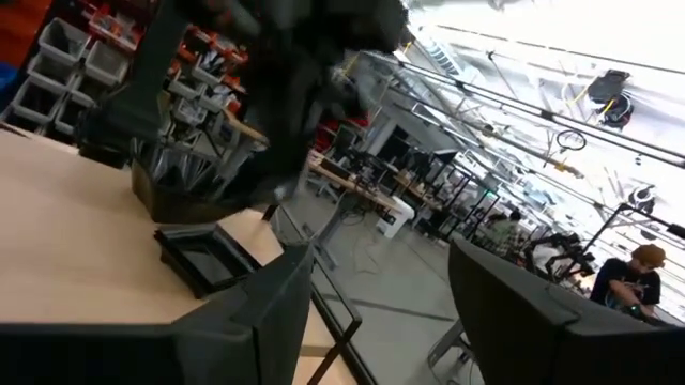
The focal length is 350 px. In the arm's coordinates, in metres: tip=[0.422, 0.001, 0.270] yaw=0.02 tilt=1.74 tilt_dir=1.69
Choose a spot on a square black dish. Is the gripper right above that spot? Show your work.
Square black dish: at (206, 256)
Spot straight below the gripper: below the picture
Gap right in the picture ≈ -0.069 m
Gap up in the picture ≈ 0.132 m
Picture right, in the arm's axes = (cos(yaw), sin(yaw)) = (cos(0.02), sin(0.02)) = (1.000, 0.020)
Picture up, in the arm's axes = (-sin(yaw), cos(yaw)) = (-0.020, 1.000)
Move = gap right × picture right + gap up × picture up = -0.069 × (1.000, 0.020) + 0.132 × (-0.020, 1.000) = (-0.072, 0.131) m
Target = tip + move = (0.422, 0.001) + (-0.072, 0.131) = (0.350, 0.132) m
Distance to move = √((-0.072)² + 0.131²) = 0.149 m
Lined up (within 0.02 m)? 0.149 ≥ 0.02, so no
